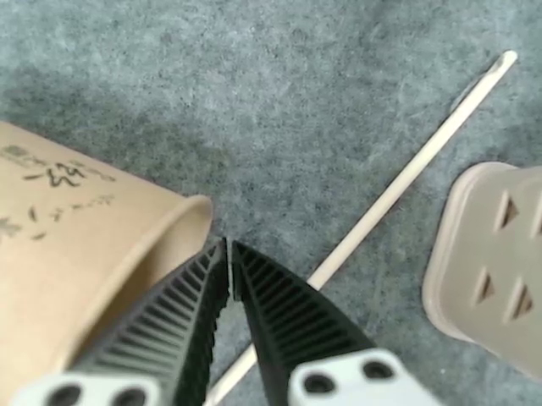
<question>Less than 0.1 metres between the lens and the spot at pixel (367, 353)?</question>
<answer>Yes.</answer>
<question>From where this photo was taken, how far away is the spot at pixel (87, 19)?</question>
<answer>About 143 millimetres.</answer>
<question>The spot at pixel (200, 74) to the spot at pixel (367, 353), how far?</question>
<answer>About 117 millimetres.</answer>
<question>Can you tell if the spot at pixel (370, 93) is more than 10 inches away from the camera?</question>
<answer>No.</answer>
